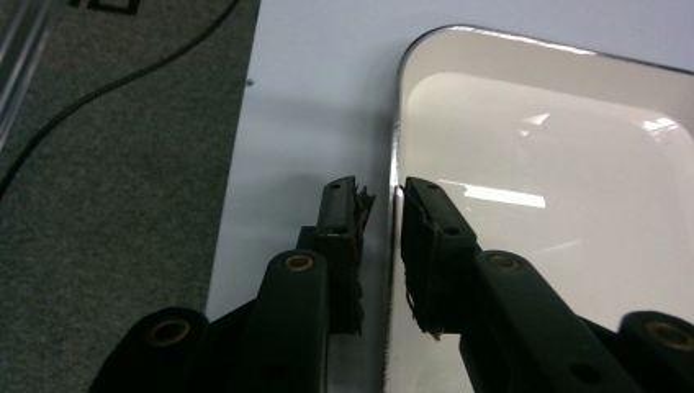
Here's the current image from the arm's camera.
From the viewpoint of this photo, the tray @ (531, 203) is 130 mm away.
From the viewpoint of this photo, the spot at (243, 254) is 111 mm away.
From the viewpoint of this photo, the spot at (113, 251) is 671 mm away.
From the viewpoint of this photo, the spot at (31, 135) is 708 mm away.
